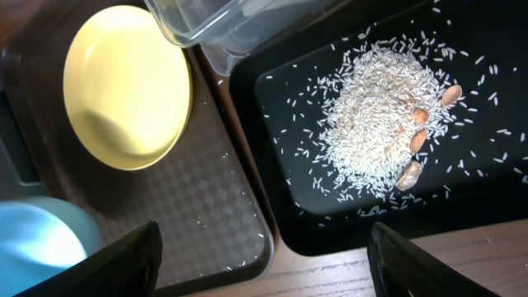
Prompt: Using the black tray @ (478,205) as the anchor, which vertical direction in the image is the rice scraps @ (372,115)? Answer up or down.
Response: Up

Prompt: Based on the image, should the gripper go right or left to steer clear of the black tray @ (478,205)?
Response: Left

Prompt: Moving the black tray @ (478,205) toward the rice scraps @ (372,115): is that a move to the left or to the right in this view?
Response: Left

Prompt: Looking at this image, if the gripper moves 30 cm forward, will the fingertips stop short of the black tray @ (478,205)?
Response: No

